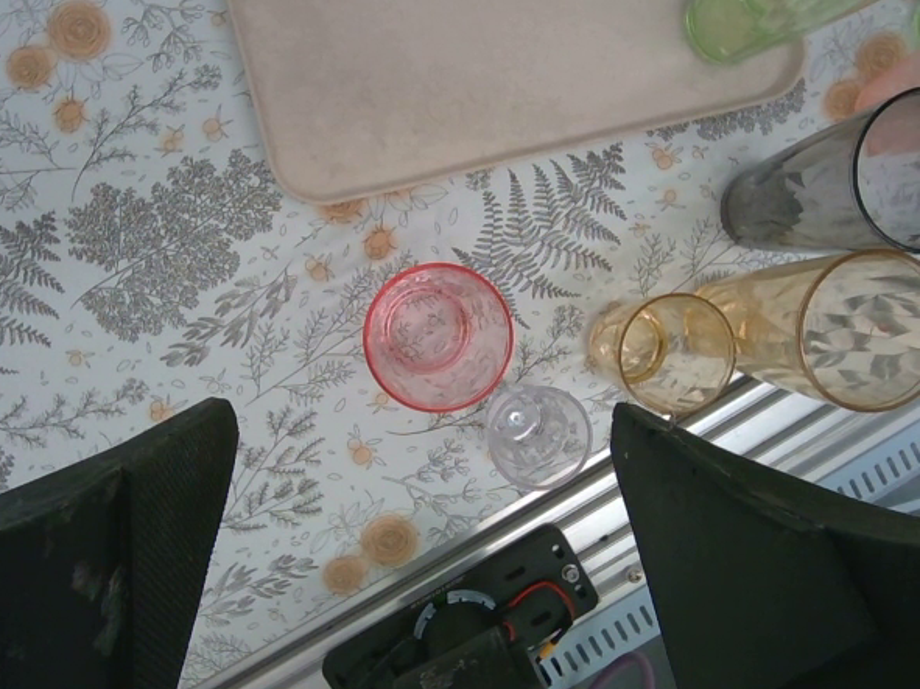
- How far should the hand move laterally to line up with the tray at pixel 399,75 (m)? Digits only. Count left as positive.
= 0.017
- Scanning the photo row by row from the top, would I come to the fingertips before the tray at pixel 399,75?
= no
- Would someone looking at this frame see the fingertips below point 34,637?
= no
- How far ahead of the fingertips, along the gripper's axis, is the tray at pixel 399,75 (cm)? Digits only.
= 32.0
